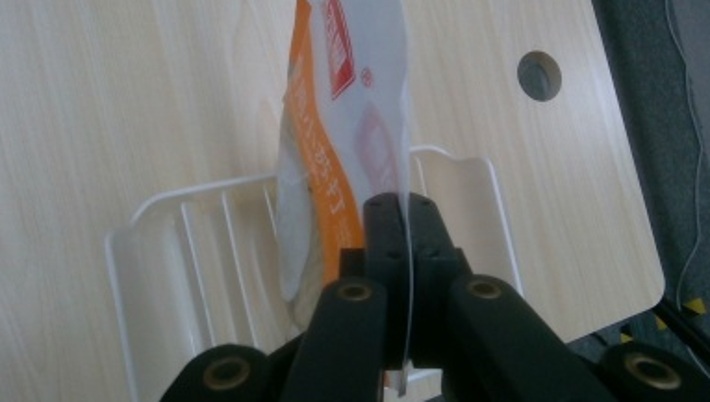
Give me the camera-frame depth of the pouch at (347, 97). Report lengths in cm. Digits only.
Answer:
12.0
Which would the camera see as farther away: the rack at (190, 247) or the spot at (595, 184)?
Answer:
spot at (595, 184)
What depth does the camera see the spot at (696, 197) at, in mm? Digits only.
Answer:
1128
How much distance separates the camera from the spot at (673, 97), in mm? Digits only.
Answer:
1128
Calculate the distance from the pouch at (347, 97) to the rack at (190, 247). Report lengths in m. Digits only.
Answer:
0.228
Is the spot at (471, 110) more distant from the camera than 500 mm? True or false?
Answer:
false
